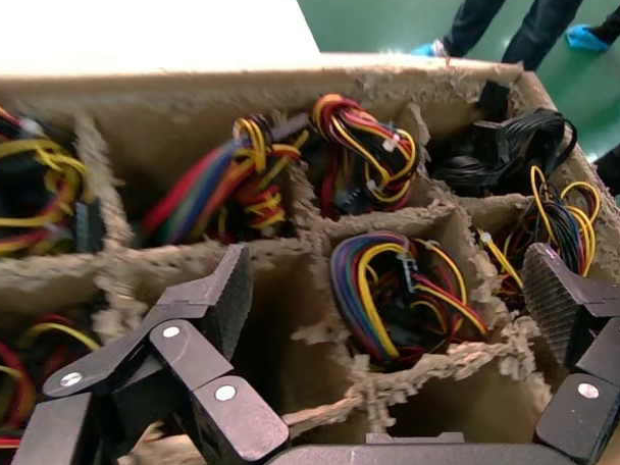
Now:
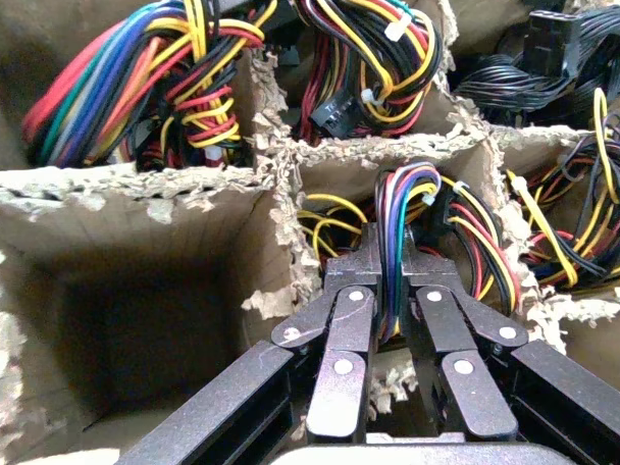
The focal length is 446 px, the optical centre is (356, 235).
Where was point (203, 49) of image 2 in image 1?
[263, 165]
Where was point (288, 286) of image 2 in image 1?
[324, 319]
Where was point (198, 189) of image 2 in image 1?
[262, 254]
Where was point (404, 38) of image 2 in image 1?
[395, 149]
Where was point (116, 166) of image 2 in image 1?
[209, 242]
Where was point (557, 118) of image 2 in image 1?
[511, 188]
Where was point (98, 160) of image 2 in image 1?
[194, 241]
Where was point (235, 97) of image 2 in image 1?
[280, 192]
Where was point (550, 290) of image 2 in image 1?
[515, 313]
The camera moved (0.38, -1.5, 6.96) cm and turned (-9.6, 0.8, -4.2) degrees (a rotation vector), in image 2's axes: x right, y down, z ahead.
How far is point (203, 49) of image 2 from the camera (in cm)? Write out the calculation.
Match in image 1: (263, 165)
Lens distortion: small
Corrected for the turn = (263, 165) rotated by (9.6, -0.8, 4.2) degrees = (261, 78)
Shift in x = 261 - 203 = 58 px
Pixels from centre = 261 - 356 = -95 px
Depth = (focal length · move right - pixels from centre · move ahead) / shift = (446 · 0.38 - (-95) · 6.96) / 58 = (169.48 - (-661.2)) / 58 = 830.68 / 58 = 14.3 cm
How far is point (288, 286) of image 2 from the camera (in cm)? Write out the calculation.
Match in image 1: (324, 319)
Lens distortion: small
Corrected for the turn = (324, 319) rotated by (9.6, -0.8, 4.2) degrees = (315, 241)
Shift in y = 241 - 286 = -45 px
Pixels from centre = 241 - 235 = 6 px
Depth = (focal length · move down - pixels from centre · move ahead) / shift = (446 · (-1.5) - 6 · 6.96) / (-45) = (-669 - 41.76) / (-45) = -710.76 / (-45) = 15.8 cm
